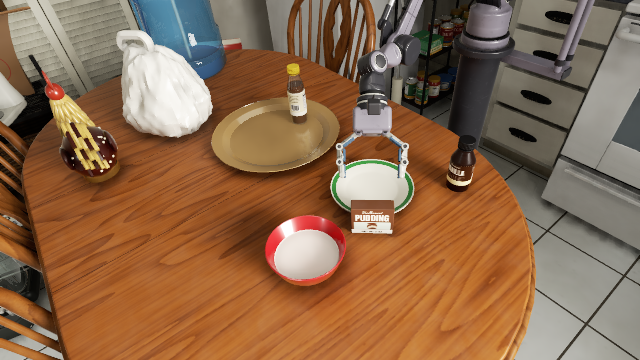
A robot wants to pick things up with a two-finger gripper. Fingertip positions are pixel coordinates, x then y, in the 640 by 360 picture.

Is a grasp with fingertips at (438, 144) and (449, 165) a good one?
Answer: No

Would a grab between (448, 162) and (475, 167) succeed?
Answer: No

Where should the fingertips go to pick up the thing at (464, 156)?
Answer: [[451, 150], [478, 155]]

